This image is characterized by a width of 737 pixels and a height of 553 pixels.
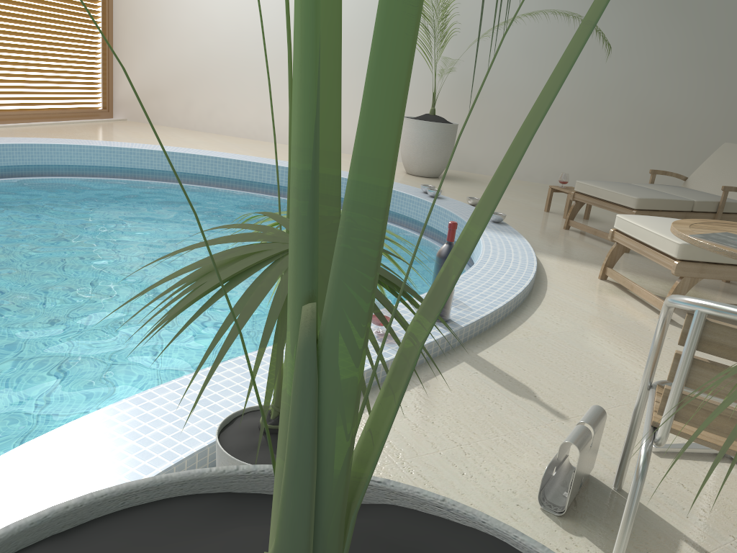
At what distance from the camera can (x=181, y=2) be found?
8.76m

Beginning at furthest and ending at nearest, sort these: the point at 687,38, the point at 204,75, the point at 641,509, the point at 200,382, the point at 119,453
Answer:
the point at 204,75
the point at 687,38
the point at 200,382
the point at 641,509
the point at 119,453

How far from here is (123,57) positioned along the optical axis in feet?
30.1

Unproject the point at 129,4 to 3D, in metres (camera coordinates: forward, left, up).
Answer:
(8.95, 3.35, 3.81)

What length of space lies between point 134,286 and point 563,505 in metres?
2.77

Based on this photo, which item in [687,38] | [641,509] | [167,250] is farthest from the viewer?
[687,38]

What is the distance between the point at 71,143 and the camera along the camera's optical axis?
20.5 ft

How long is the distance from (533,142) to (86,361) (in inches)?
262

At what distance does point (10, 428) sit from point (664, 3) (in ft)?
25.8

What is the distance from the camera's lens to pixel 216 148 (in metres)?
7.71

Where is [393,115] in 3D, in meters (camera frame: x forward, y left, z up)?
(0.24, -0.01, 0.06)

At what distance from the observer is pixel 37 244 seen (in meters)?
4.21

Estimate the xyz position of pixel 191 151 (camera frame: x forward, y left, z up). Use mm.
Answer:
(6683, 1858, 1308)

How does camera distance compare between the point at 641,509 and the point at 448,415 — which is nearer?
the point at 641,509

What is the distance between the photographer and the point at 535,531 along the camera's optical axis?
164 centimetres

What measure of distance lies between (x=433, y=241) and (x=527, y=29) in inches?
148

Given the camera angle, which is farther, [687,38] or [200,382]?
[687,38]

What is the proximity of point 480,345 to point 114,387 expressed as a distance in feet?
5.04

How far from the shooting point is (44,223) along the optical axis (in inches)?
185

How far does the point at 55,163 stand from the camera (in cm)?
619

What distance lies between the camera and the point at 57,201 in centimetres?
535

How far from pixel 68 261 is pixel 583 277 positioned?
323cm

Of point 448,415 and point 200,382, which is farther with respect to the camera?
point 448,415
